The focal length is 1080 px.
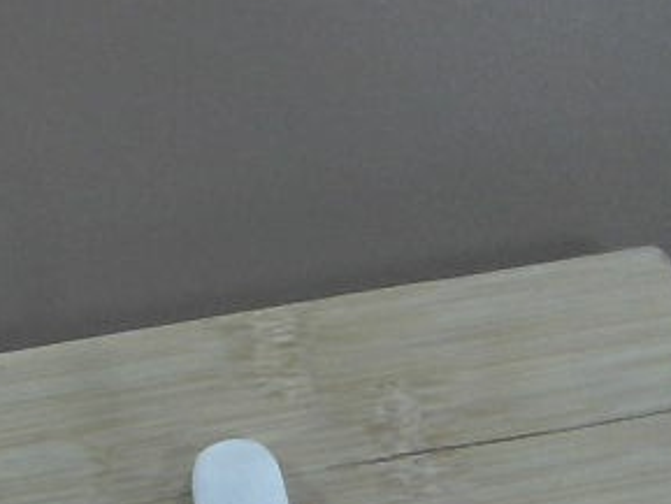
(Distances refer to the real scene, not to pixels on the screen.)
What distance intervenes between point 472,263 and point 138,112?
84 millimetres

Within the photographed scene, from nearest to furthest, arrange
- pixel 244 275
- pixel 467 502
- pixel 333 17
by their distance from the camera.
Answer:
pixel 467 502, pixel 244 275, pixel 333 17

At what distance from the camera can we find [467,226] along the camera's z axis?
0.251 m

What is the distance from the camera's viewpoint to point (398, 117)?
25.6cm

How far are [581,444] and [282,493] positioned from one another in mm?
62

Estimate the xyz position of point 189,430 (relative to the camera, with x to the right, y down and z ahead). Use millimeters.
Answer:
(-29, 36, 218)

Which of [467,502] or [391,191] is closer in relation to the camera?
[467,502]

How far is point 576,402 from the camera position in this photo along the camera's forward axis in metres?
0.229

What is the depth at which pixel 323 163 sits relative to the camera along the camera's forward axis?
251 mm

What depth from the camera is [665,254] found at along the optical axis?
0.790 feet

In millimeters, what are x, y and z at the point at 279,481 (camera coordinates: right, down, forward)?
(-11, 43, 208)

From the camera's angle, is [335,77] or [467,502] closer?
[467,502]

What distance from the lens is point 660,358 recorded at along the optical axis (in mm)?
234

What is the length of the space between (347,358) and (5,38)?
0.113m

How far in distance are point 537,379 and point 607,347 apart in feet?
0.054

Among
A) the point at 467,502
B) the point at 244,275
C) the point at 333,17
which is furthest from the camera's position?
the point at 333,17

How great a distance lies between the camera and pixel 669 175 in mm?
259

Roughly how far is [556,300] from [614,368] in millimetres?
17

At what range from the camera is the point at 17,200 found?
240 millimetres

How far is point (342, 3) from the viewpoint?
0.863ft

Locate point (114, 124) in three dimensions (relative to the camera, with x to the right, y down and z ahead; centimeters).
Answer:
(-5.1, -3.0, 24.8)
